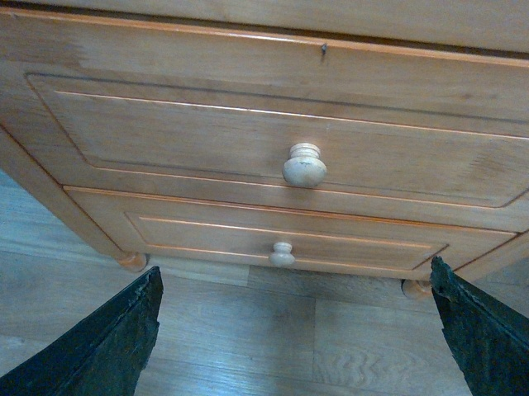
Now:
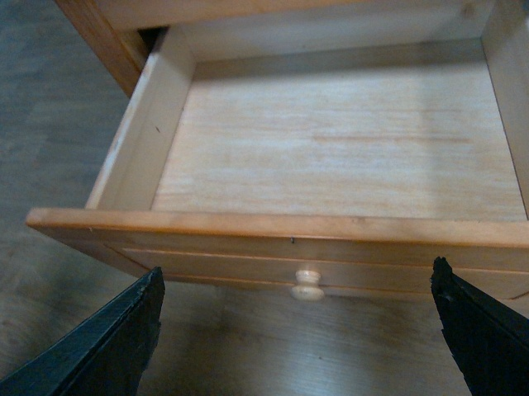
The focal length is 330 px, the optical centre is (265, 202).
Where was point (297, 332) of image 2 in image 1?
out of view
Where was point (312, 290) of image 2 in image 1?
moved
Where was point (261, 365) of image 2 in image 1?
out of view
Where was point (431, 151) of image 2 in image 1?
hidden
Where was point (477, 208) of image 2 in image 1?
out of view
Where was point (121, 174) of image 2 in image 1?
out of view
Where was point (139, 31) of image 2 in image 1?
out of view
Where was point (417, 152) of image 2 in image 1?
hidden
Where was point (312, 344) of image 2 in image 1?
out of view
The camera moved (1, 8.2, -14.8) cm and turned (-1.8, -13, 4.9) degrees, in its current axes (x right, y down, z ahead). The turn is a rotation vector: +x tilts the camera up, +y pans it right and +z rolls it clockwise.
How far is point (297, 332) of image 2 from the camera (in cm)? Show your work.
In image 1: out of view, so can't triangulate
Depth by eye ~ 54.0 cm
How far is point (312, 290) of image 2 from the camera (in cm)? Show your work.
In image 1: it moved, so can't triangulate
Depth by eye ~ 22.0 cm
